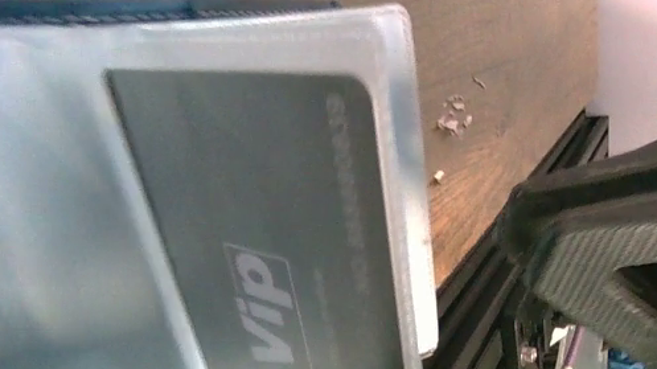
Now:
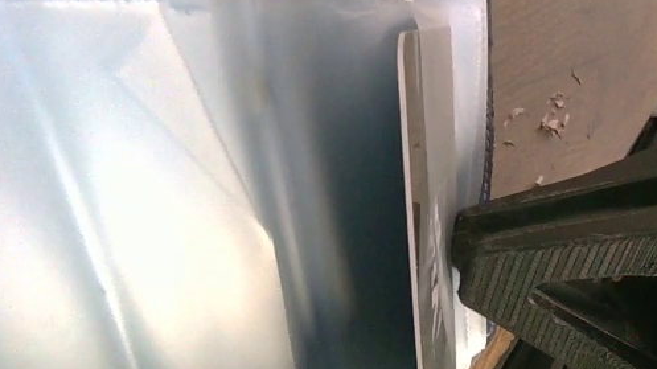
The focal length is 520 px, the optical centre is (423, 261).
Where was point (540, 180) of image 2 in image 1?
[439, 175]
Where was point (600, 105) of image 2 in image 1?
[511, 106]
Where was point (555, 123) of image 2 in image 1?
[455, 124]
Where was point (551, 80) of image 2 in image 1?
[447, 84]
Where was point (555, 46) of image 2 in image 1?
[450, 55]
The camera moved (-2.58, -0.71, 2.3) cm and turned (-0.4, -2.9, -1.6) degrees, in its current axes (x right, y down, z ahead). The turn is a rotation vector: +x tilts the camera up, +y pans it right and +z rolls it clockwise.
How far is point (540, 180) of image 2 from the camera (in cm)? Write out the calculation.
Match in image 1: (439, 175)
Lens distortion: small
Without the rotation = (439, 175) rotated by (0.4, 2.9, 1.6) degrees = (468, 172)
Parallax in x = 468 - 540 = -72 px
Pixels from centre = 468 - 423 = 45 px
Depth = (focal length * move right - pixels from centre * move ahead) / parallax = (520 * (-2.58) - 45 * 2.3) / (-72) = (-1341.6 - 103.5) / (-72) = -1445.1 / (-72) = 20.1 cm
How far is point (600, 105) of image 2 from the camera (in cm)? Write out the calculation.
Match in image 1: (511, 106)
Lens distortion: small
Without the rotation = (511, 106) rotated by (0.4, 2.9, 1.6) degrees = (543, 103)
Parallax in x = 543 - 600 = -57 px
Pixels from centre = 543 - 423 = 120 px
Depth = (focal length * move right - pixels from centre * move ahead) / parallax = (520 * (-2.58) - 120 * 2.3) / (-57) = (-1341.6 - 276) / (-57) = -1617.6 / (-57) = 28.4 cm
